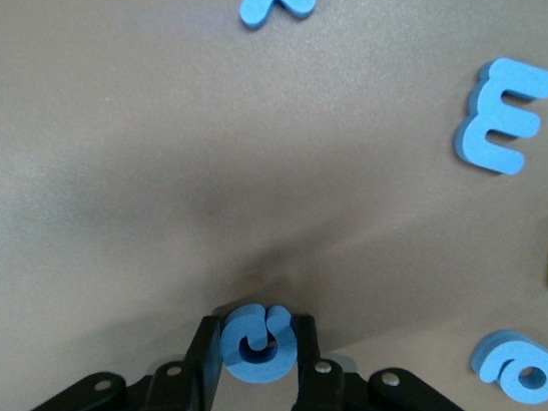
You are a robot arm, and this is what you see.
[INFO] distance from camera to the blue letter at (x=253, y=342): 149 mm.
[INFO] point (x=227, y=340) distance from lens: 149 mm.
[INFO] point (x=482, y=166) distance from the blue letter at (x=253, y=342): 105 mm.
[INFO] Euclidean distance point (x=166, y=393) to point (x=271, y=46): 113 mm.
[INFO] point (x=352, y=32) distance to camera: 131 mm.
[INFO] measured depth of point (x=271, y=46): 133 mm.
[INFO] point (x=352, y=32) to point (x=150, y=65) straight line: 71 mm.
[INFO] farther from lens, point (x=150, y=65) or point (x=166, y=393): Point (x=150, y=65).
